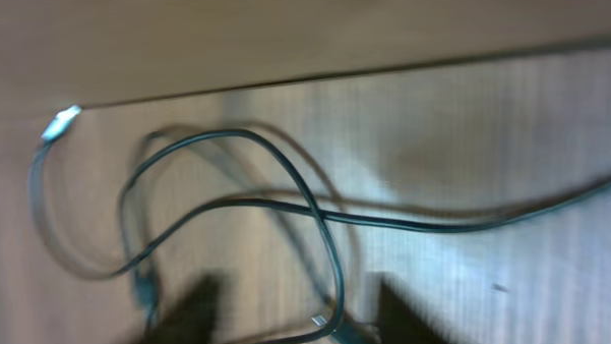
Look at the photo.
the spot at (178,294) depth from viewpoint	26.2 centimeters
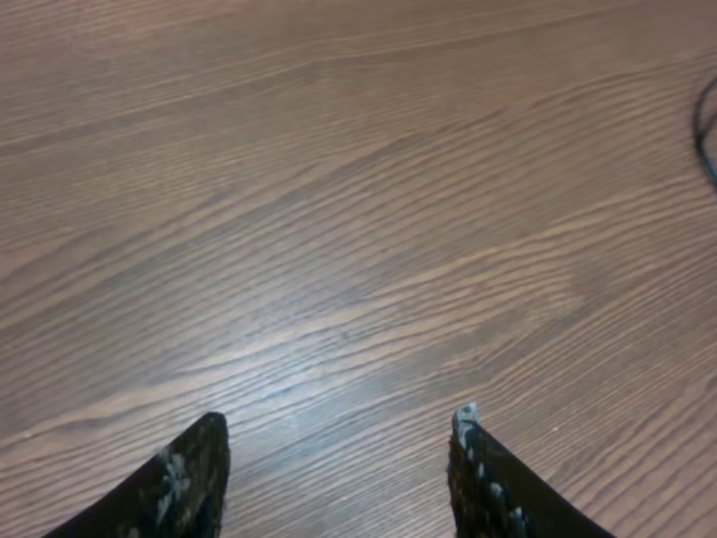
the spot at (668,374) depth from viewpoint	38.0 centimeters
